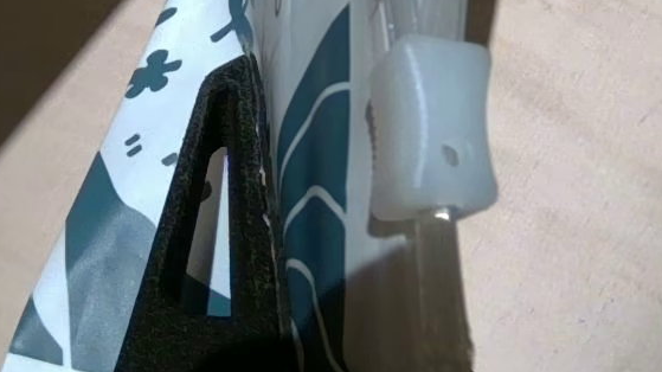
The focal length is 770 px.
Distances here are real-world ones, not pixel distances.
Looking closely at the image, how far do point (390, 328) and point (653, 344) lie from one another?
0.165m

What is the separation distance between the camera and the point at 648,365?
21.5 centimetres

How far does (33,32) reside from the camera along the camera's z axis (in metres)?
0.250

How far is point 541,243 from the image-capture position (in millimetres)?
224

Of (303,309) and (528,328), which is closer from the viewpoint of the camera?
(303,309)

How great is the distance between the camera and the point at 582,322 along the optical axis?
21.7cm

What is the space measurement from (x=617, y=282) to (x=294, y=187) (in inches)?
5.93

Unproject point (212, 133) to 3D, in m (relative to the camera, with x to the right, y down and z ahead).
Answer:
(-0.017, -0.007, 0.107)

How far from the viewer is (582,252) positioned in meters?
0.223

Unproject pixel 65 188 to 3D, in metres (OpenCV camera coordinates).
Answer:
(-0.081, 0.001, 0.228)

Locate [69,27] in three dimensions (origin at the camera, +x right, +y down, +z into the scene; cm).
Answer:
(-9.0, -5.4, 25.1)

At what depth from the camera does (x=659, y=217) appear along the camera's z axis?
22.8 centimetres

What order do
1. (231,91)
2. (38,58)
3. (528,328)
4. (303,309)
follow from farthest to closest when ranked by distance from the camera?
(38,58) > (528,328) > (231,91) > (303,309)

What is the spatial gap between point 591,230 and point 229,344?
0.167 metres

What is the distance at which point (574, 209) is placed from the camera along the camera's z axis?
0.228 meters

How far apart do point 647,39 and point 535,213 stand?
6.9 centimetres

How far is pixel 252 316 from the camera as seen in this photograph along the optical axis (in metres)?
0.082

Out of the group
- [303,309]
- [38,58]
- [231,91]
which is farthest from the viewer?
[38,58]

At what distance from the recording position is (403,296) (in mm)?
72

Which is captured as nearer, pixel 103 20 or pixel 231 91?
pixel 231 91

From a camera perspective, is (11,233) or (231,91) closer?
(231,91)

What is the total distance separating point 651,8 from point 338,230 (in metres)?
0.205
